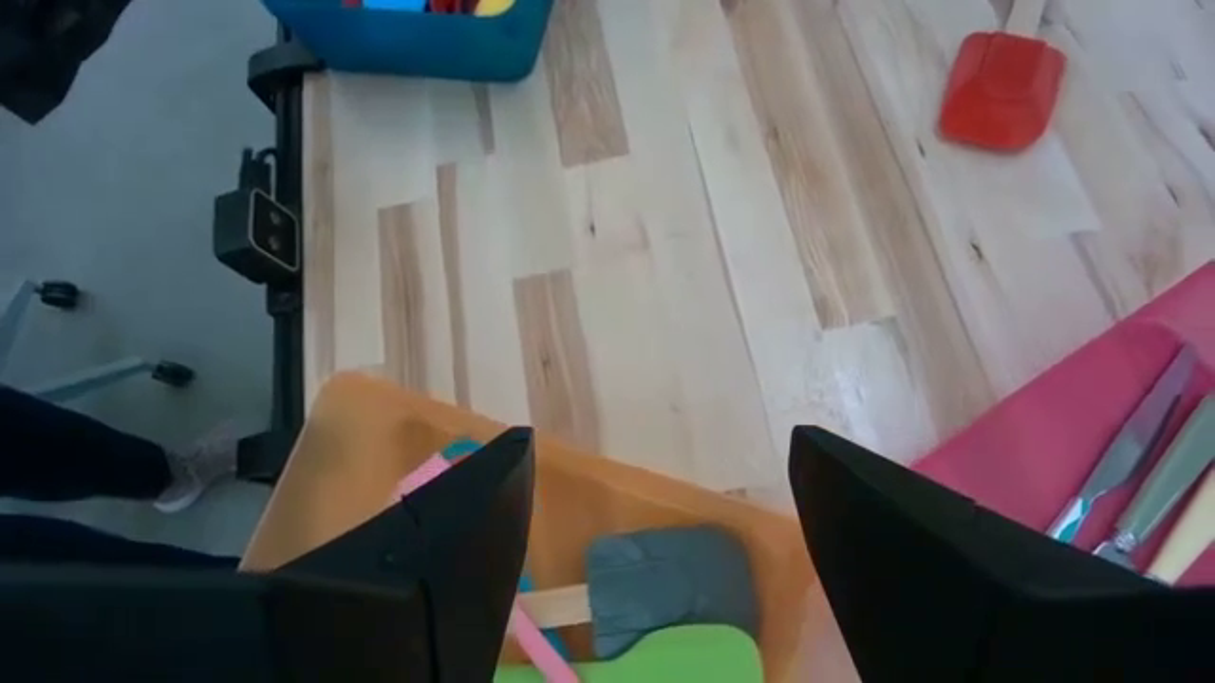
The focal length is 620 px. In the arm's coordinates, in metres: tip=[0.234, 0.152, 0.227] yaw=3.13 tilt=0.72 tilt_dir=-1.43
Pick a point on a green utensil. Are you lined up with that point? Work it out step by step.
Green utensil: pixel (707, 653)
Spot straight below the gripper: (686, 526)
Offset right in the picture ≈ 0.007 m
Offset up in the picture ≈ -0.058 m
Picture right, in the arm's axes = (cos(yaw), sin(yaw)) = (cos(3.13), sin(3.13)) = (-1.000, 0.012)
Picture up, in the arm's axes = (-sin(yaw), cos(yaw)) = (-0.012, -1.000)
Move = offset right × picture right + offset up × picture up = 0.007 × (-1.000, 0.012) + (-0.058) × (-0.012, -1.000) = (-0.006, 0.058) m
Goal = tip + move = (0.234, 0.152) + (-0.006, 0.058) = (0.228, 0.210) m
Distance to move = √((-0.006)² + 0.058²) = 0.058 m
Lined up (within 0.02 m)? 0.058 ≥ 0.02, so no
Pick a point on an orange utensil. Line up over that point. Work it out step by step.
Orange utensil: pixel (1007, 76)
Spot straight below the gripper: (686, 526)
Offset right in the picture ≈ 0.215 m
Offset up in the picture ≈ 0.272 m
Picture right, in the arm's axes = (cos(yaw), sin(yaw)) = (cos(3.13), sin(3.13)) = (-1.000, 0.012)
Picture up, in the arm's axes = (-sin(yaw), cos(yaw)) = (-0.012, -1.000)
Move = offset right × picture right + offset up × picture up = 0.215 × (-1.000, 0.012) + 0.272 × (-0.012, -1.000) = (-0.218, -0.269) m
Goal = tip + move = (0.234, 0.152) + (-0.218, -0.269) = (0.016, -0.117) m
Distance to move = √((-0.218)² + (-0.269)²) = 0.346 m
Lined up before moving (within 0.02 m)? 0.346 ≥ 0.02, so no
